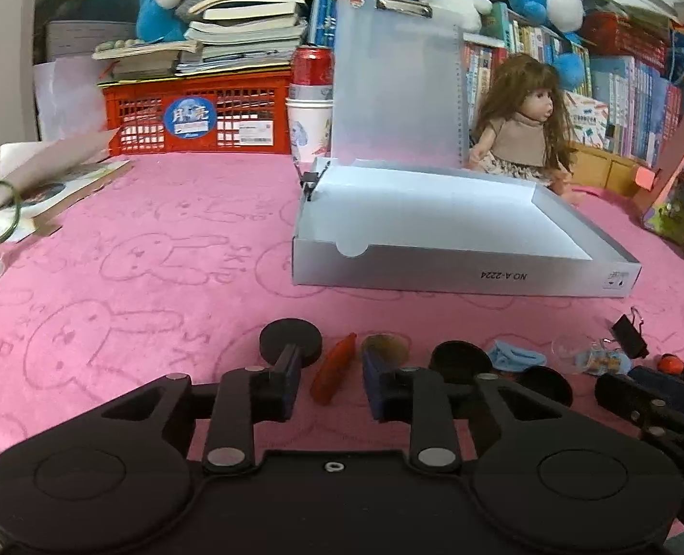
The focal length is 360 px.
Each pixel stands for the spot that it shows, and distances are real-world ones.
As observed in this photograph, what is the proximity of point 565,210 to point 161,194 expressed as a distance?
483 millimetres

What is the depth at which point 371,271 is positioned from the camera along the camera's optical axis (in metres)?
0.23

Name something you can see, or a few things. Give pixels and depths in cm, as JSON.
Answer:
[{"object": "white box", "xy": [457, 276], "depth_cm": 23.8}, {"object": "pink bunny-print cloth", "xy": [143, 261], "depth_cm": 25.3}]

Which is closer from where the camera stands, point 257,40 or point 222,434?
point 222,434

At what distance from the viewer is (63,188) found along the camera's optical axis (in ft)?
1.19

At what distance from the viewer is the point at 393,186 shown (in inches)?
16.70

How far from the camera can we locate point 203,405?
90 mm

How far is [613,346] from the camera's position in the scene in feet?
0.66

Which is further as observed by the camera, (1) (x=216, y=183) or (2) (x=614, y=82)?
(2) (x=614, y=82)

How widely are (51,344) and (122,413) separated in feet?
0.51

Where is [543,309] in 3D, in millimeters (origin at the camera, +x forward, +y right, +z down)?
(235, 148, 25)

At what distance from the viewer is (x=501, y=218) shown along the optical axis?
0.37m

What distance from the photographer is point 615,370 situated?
0.554 ft

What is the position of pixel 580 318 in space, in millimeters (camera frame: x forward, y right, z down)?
(229, 182, 32)

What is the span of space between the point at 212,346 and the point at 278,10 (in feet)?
1.74

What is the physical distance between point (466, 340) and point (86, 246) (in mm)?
319

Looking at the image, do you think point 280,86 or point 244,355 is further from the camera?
point 280,86

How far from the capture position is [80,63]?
42.0cm
